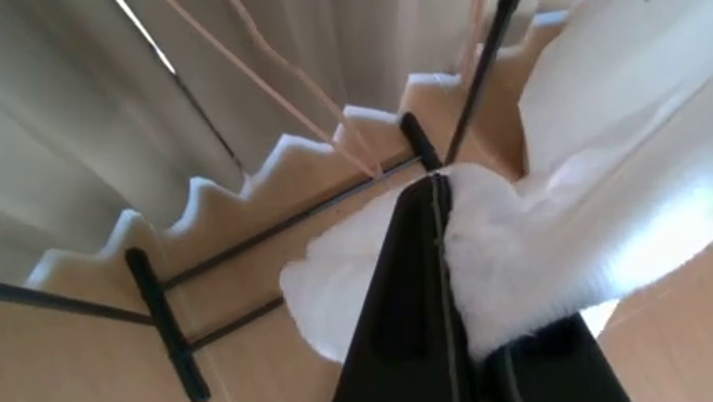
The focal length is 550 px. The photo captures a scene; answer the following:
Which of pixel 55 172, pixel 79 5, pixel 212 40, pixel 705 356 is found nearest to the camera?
pixel 79 5

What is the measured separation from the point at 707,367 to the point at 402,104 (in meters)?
1.01

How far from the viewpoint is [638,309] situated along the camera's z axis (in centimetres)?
128.6

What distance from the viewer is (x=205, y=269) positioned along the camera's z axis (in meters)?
1.36

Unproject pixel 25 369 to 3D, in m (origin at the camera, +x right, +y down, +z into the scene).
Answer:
(-0.757, 0.390, 1.324)

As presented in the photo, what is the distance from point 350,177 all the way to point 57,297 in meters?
0.74

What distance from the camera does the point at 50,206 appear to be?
113.7 centimetres

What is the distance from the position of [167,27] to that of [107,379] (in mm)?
876

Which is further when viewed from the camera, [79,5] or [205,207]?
[205,207]

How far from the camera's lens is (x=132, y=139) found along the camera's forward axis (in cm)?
108.8

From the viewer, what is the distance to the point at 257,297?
1.34m

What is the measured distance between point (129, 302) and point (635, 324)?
1.23 meters

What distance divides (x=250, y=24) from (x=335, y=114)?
471 mm

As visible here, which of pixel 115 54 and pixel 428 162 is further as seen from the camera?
pixel 428 162

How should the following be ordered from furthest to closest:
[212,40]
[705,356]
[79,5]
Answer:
[705,356] → [212,40] → [79,5]

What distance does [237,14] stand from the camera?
0.94 m

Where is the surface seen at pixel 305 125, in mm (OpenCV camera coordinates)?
(-122, -187, 1391)

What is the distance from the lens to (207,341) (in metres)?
1.31

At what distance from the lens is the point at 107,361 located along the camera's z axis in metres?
1.32

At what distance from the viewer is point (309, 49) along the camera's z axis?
1.06m

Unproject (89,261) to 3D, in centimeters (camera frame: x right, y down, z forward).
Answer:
(-64.2, 14.6, 138.8)

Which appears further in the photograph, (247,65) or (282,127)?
(282,127)

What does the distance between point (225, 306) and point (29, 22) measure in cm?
76.2
